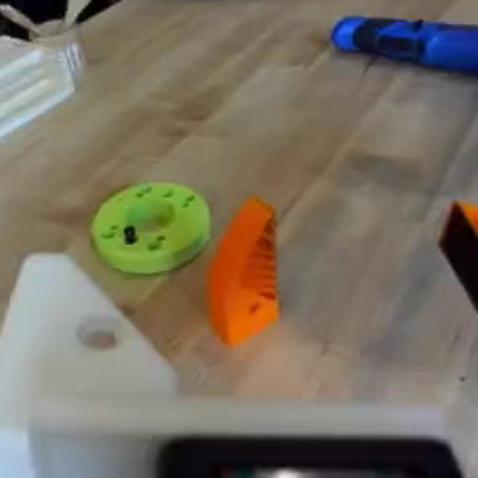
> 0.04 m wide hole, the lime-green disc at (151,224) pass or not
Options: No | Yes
No
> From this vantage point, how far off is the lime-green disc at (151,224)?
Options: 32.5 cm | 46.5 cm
46.5 cm
